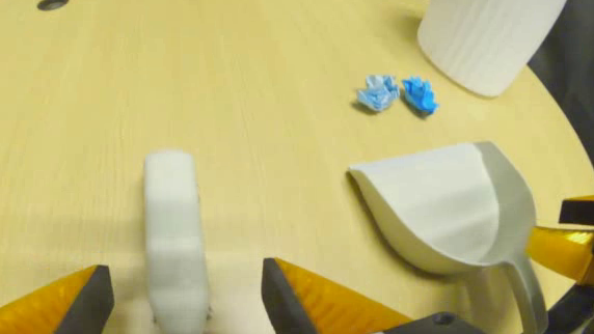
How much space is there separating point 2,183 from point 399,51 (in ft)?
1.866

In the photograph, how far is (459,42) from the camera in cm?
44.3

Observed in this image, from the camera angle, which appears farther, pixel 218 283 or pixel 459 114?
pixel 459 114

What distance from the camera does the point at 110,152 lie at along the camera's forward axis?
0.843 ft

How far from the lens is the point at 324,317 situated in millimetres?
110

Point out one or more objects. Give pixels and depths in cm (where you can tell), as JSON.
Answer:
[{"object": "dustpan", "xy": [448, 211]}, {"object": "small broom", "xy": [177, 257], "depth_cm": 17.6}, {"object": "desktop", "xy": [141, 71], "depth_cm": 32.5}]

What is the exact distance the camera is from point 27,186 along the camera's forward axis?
211 millimetres

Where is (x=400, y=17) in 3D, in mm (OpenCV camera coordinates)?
(237, -324, 601)

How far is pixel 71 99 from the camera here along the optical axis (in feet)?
0.898

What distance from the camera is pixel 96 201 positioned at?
0.750 feet

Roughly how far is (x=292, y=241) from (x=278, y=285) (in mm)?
133

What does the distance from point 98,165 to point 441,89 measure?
47.6 centimetres

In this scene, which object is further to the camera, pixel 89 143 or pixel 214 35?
pixel 214 35

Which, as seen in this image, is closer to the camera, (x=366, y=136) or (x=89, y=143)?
(x=89, y=143)

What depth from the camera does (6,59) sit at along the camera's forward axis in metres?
0.271

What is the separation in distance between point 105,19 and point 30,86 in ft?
0.582

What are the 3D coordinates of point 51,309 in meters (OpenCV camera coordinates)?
(-0.080, 0.065, 0.087)

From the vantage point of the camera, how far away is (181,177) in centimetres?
20.5
